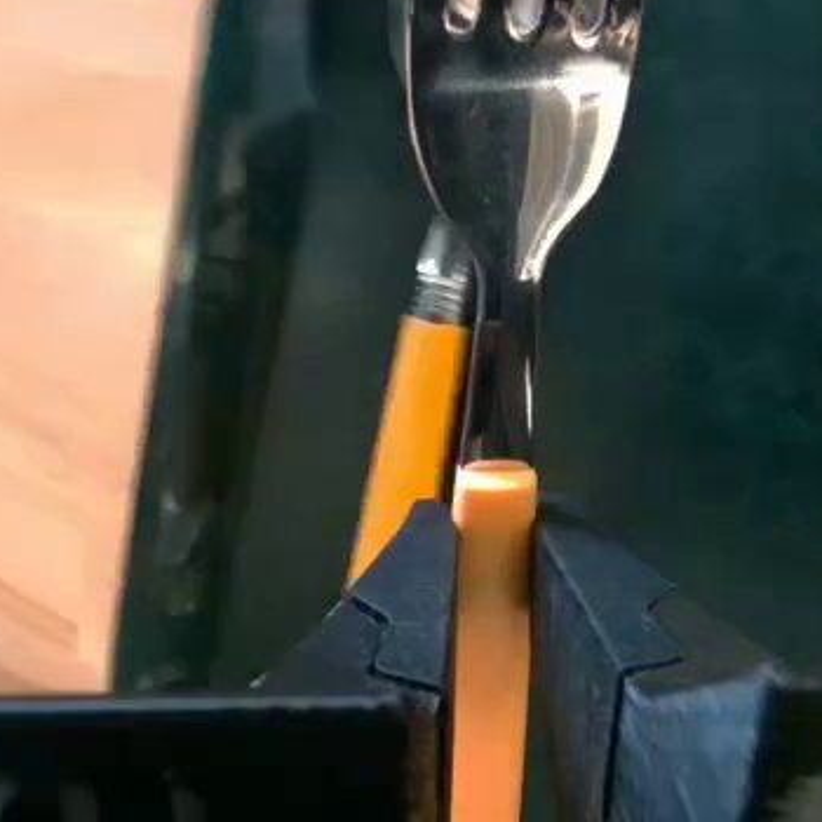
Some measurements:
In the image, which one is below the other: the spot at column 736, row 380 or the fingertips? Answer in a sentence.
The fingertips appear below the spot at column 736, row 380 in the image.
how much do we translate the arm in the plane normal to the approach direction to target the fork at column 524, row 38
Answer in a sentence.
To face the fork at column 524, row 38 head-on, the hand should translate 0.5 cm to the right and 6.5 cm up.
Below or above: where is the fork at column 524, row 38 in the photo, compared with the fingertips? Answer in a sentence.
The fork at column 524, row 38 appears above the fingertips in the photo.
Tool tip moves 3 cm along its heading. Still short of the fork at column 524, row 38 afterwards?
No
